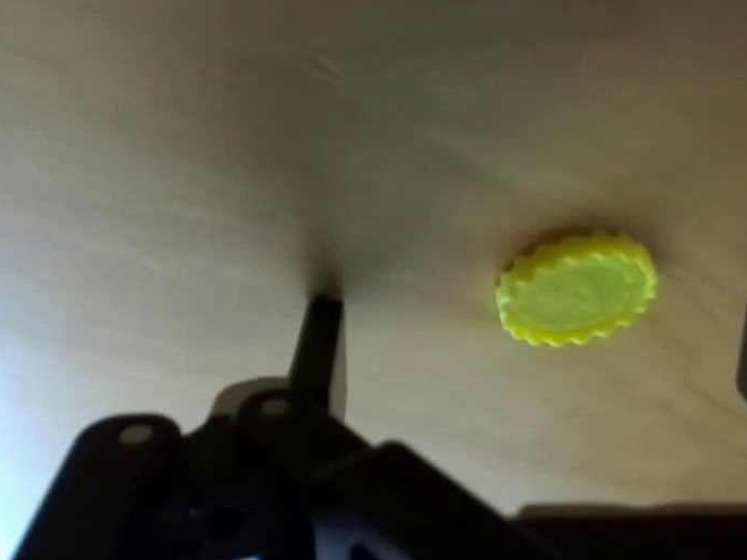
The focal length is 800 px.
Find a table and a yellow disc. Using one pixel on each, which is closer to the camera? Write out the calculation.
Table: at (81, 160), depth ≈ 11.8 cm
Yellow disc: at (577, 290), depth ≈ 15.0 cm
Depths: 11.8 < 15.0
Answer: table
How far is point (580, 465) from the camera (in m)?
0.238
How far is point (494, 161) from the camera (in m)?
0.130
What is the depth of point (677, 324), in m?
0.180
